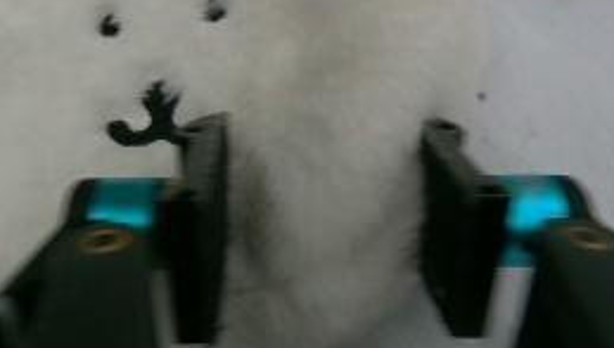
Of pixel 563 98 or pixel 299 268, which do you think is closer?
pixel 299 268

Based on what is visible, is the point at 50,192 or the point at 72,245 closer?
the point at 72,245

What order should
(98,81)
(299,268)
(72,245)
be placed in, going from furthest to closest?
(98,81) → (299,268) → (72,245)

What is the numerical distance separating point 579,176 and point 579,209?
0.035 meters

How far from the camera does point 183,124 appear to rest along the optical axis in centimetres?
10.8

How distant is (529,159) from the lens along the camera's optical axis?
113mm

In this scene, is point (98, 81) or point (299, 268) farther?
point (98, 81)

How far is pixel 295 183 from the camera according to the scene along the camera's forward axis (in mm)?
94

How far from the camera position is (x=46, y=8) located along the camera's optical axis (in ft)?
0.387

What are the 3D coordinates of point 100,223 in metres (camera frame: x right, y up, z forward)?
(-0.030, -0.007, 0.072)

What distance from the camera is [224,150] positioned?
99mm

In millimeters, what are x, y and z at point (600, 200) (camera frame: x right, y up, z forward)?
(59, -5, 107)

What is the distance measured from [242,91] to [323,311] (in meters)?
0.047

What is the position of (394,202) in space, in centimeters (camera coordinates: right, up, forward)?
(1.5, -0.5, 9.2)

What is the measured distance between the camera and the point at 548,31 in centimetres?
12.5

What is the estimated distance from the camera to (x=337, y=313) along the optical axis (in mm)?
91

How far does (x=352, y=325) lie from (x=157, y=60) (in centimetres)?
7.0

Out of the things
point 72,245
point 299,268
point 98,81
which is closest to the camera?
point 72,245

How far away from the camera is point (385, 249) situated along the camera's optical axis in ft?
0.303

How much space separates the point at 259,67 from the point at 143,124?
0.028 metres

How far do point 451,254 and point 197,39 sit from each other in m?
0.070

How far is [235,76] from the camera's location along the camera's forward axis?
10.8 cm

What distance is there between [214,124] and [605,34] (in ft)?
0.303
